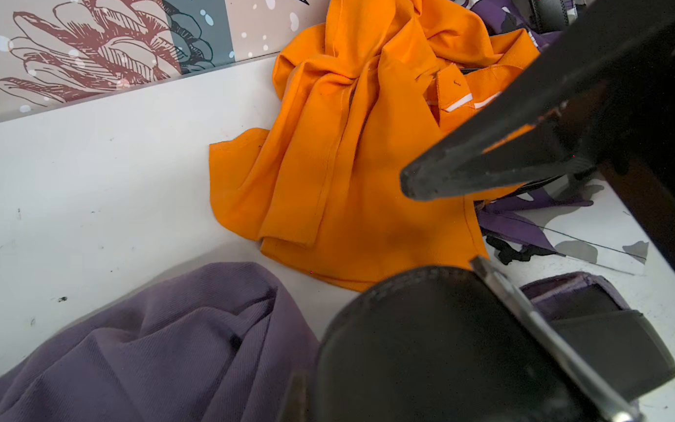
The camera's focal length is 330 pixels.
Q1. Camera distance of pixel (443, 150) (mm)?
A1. 103 millimeters.

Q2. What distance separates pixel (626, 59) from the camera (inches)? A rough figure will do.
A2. 4 inches.

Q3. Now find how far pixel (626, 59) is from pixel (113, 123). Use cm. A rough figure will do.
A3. 47 centimeters.

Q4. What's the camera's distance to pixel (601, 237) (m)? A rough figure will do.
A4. 0.36 meters.

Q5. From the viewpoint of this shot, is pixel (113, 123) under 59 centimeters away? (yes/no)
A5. Yes.

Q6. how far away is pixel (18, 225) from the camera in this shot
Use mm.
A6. 298 millimeters.

